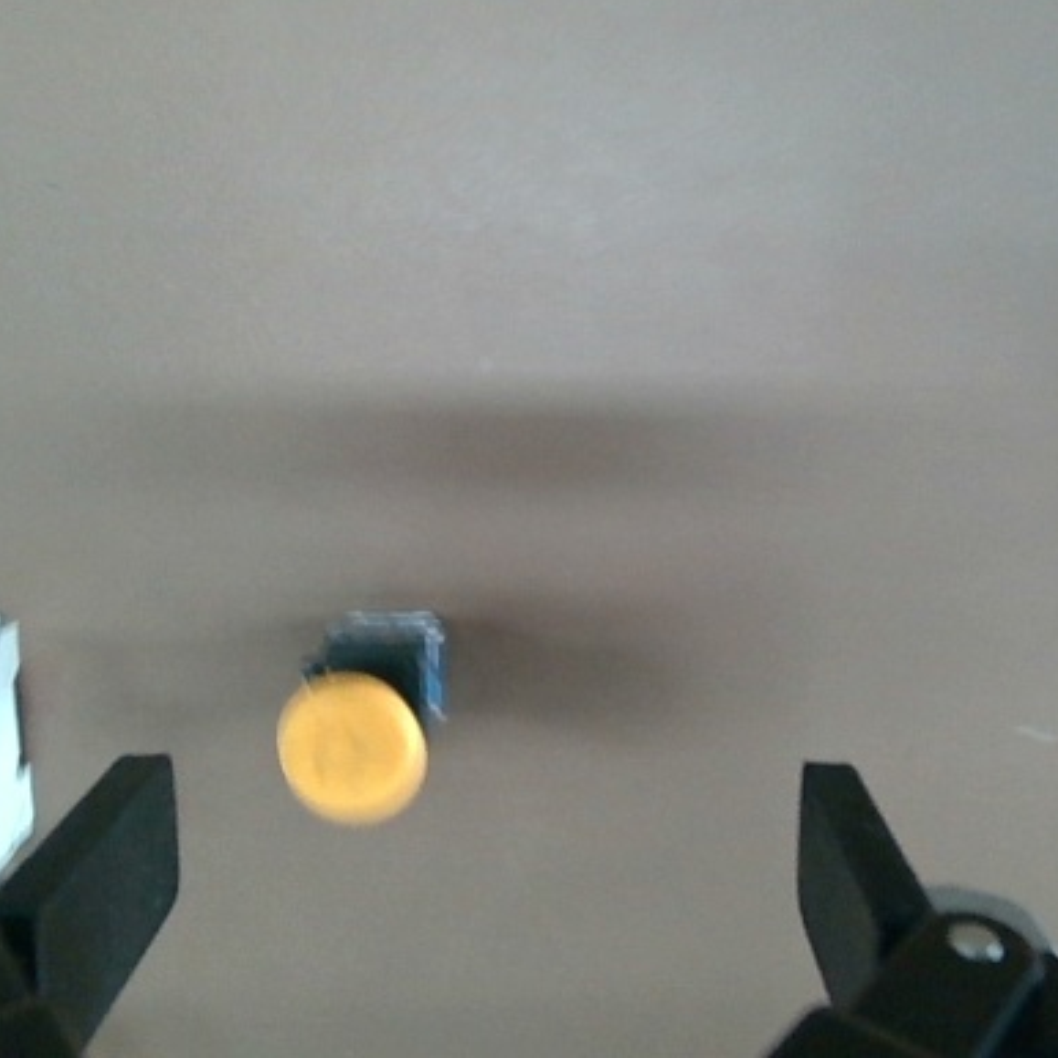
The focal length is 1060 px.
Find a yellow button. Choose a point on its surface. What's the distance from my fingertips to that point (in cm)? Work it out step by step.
Where the fingertips would meet: pixel (498, 790), depth ≈ 16.4 cm
Yellow button: pixel (352, 744), depth ≈ 28.2 cm
Forward = object depth − fingertip depth = 28.2 − 16.4 = 11.8 cm
Right of the fingertips ≈ -4.7 cm
Down from the fingertips ≈ 3.1 cm
Total distance = √(forward² + right² + down²) = √(11.8² + (-4.7)² + 3.1²) = 13.1 cm
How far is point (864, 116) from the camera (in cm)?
34.5
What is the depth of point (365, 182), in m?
0.346
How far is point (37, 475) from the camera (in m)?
0.355
